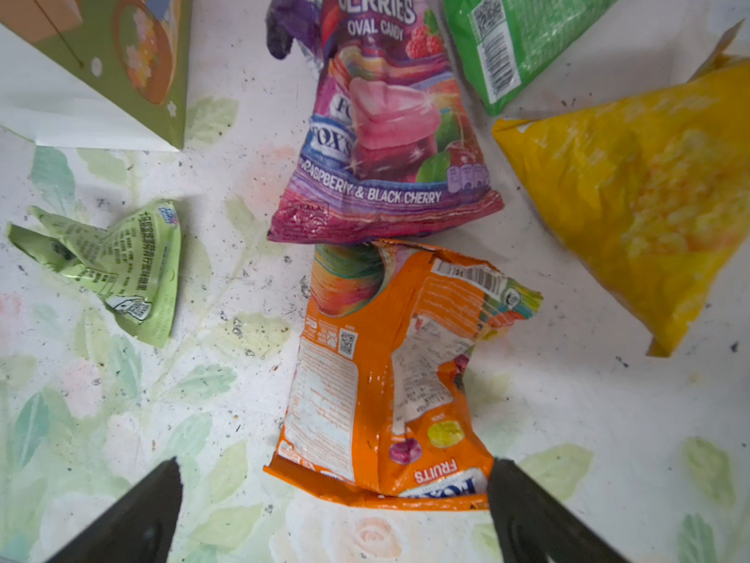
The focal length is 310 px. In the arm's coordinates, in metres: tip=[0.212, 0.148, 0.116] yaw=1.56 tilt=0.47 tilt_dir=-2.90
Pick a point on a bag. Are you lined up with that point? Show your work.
Bag: at (392, 174)
Spot straight below the gripper: (347, 407)
Offset right in the picture ≈ 0.021 m
Offset up in the picture ≈ 0.103 m
Picture right, in the arm's axes = (cos(yaw), sin(yaw)) = (cos(1.56), sin(1.56)) = (0.011, 1.000)
Picture up, in the arm's axes = (-sin(yaw), cos(yaw)) = (-1.000, 0.011)
Move = offset right * picture right + offset up * picture up = 0.021 * (0.011, 1.000) + 0.103 * (-1.000, 0.011) = (-0.103, 0.022) m
New position = tip + move = (0.212, 0.148) + (-0.103, 0.022) = (0.109, 0.170) m
Length of the move = sqrt((-0.103)^2 + 0.022^2) = 0.105 m
Lined up (within 0.02 m)? 0.105 >= 0.02, so no
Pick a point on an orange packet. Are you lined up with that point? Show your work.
Orange packet: at (379, 444)
Spot straight below the gripper: (347, 407)
Offset right in the picture ≈ 0.015 m
Offset up in the picture ≈ -0.015 m
Picture right, in the arm's axes = (cos(yaw), sin(yaw)) = (cos(1.56), sin(1.56)) = (0.011, 1.000)
Picture up, in the arm's axes = (-sin(yaw), cos(yaw)) = (-1.000, 0.011)
Move = offset right * picture right + offset up * picture up = 0.015 * (0.011, 1.000) + (-0.015) * (-1.000, 0.011) = (0.015, 0.015) m
New position = tip + move = (0.212, 0.148) + (0.015, 0.015) = (0.227, 0.163) m
Length of the move = sqrt(0.015^2 + 0.015^2) = 0.021 m
Lined up (within 0.02 m)? 0.021 >= 0.02, so no
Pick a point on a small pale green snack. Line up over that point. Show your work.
Small pale green snack: at (120, 261)
Spot straight below the gripper: (347, 407)
Offset right in the picture ≈ -0.130 m
Offset up in the picture ≈ 0.070 m
Picture right, in the arm's axes = (cos(yaw), sin(yaw)) = (cos(1.56), sin(1.56)) = (0.011, 1.000)
Picture up, in the arm's axes = (-sin(yaw), cos(yaw)) = (-1.000, 0.011)
Move = offset right * picture right + offset up * picture up = -0.130 * (0.011, 1.000) + 0.070 * (-1.000, 0.011) = (-0.071, -0.129) m
New position = tip + move = (0.212, 0.148) + (-0.071, -0.129) = (0.141, 0.019) m
Length of the move = sqrt((-0.071)^2 + (-0.129)^2) = 0.147 m
Lined up before moving (within 0.02 m)? 0.147 >= 0.02, so no
